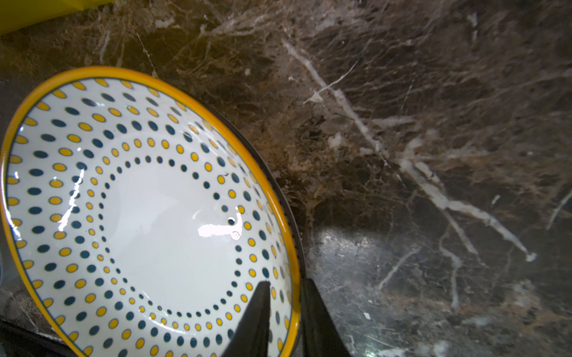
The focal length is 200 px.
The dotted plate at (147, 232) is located 11.3 cm from the end effector's fingertips.
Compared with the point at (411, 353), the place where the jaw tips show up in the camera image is higher.
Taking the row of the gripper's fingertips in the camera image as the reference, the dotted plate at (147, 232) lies above it.
